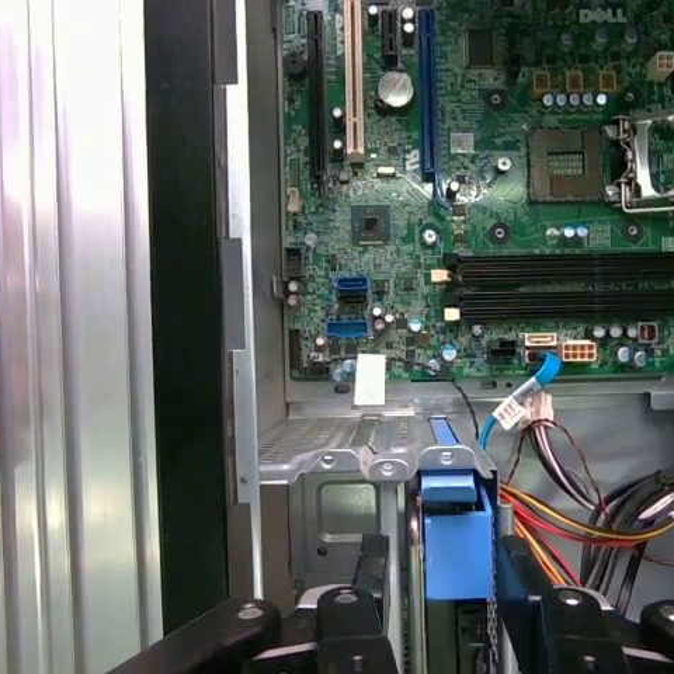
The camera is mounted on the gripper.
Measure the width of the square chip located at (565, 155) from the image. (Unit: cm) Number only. 4.1
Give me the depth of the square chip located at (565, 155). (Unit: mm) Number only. 313
